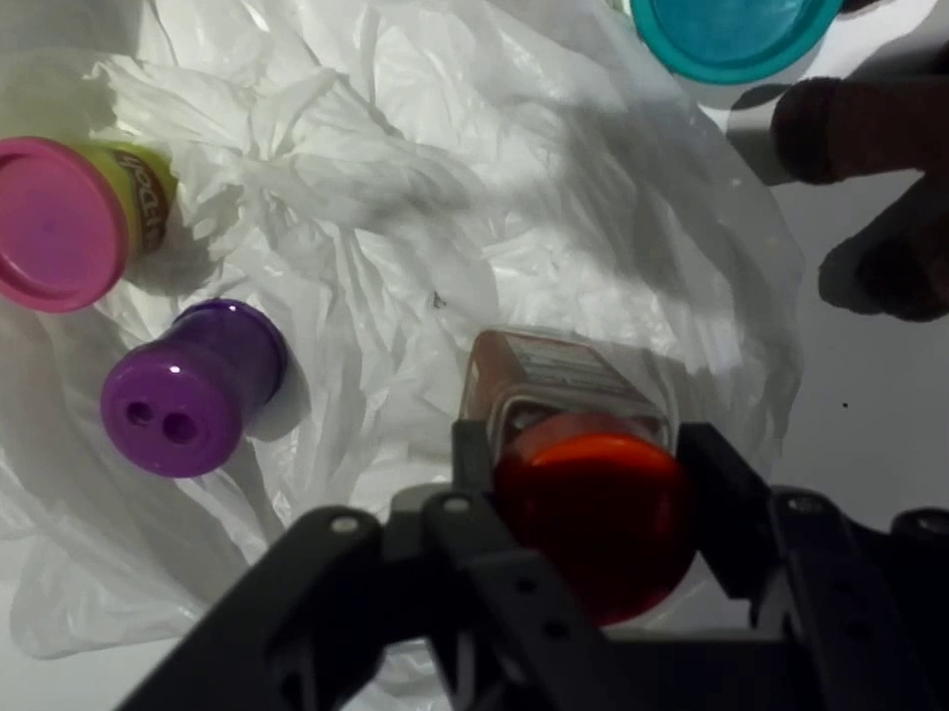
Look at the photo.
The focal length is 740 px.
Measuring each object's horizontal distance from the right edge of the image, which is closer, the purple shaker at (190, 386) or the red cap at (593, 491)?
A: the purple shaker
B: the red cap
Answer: B
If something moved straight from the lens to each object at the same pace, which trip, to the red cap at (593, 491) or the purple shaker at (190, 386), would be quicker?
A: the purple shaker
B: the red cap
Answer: B
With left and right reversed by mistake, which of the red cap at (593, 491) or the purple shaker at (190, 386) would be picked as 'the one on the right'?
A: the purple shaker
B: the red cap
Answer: A
